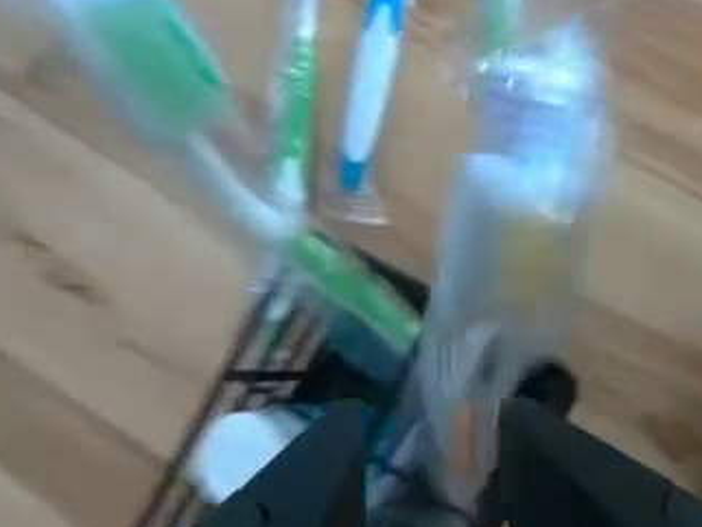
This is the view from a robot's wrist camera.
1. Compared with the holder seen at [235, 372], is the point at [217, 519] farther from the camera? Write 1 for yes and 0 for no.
0
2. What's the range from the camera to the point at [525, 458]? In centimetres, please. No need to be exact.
The range from the camera to the point at [525, 458] is 9 centimetres.
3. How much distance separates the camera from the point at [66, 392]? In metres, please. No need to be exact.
Looking through the camera, the point at [66, 392] is about 0.29 metres away.
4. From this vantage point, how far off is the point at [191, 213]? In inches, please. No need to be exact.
The distance between the lens and the point at [191, 213] is 11 inches.
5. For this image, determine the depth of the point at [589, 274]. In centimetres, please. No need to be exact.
The distance from the camera to the point at [589, 274] is 25 centimetres.
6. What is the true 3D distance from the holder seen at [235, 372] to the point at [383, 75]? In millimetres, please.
Measured in 3D, the distance from the holder seen at [235, 372] to the point at [383, 75] is 123 millimetres.
